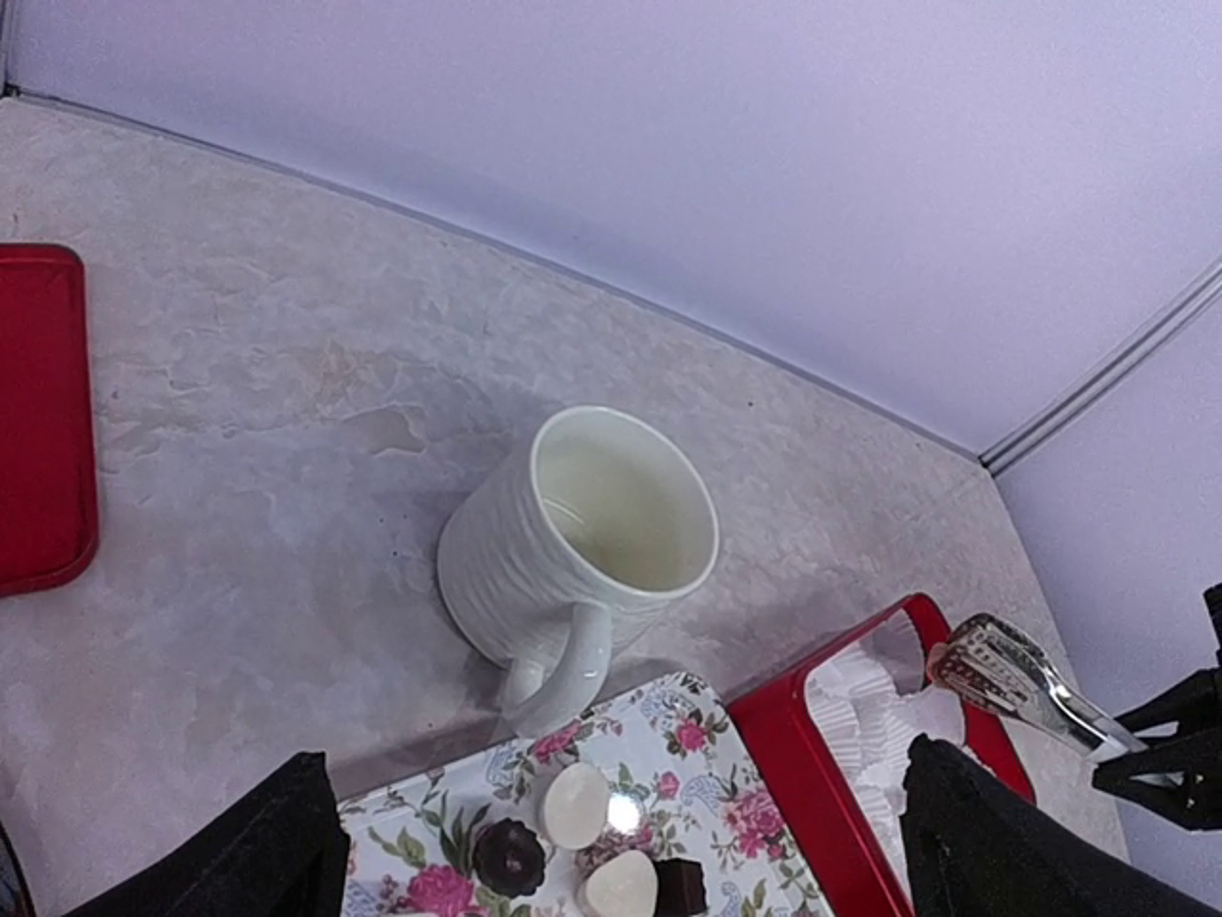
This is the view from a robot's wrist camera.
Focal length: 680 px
- Answer true or false: the red lid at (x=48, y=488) is to the left of the dark sweet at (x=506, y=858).
- True
- In the camera's view, which way would the dark sweet need to slide to line up with the red lid: left or right?
- Left
- To describe the cream mug compared to the dark sweet in real life, which word is inaccurate, smaller or bigger?
- Smaller
- Comparing the dark sweet with the cream mug, is it an error to call the dark sweet the larger one?
- Yes
